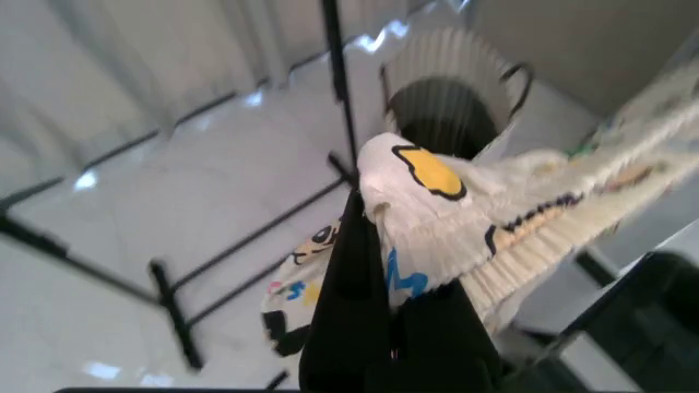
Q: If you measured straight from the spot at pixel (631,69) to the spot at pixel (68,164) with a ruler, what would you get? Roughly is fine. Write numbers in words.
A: two hundred seven centimetres
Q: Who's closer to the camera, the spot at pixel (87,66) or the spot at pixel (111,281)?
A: the spot at pixel (111,281)
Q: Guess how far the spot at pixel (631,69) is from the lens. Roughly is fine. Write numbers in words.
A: one hundred eighteen centimetres
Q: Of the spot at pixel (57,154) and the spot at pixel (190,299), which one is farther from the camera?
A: the spot at pixel (57,154)
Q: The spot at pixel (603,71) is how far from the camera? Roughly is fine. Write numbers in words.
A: one hundred twenty-six centimetres
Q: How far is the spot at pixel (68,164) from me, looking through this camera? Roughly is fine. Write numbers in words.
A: one hundred thirty-four centimetres
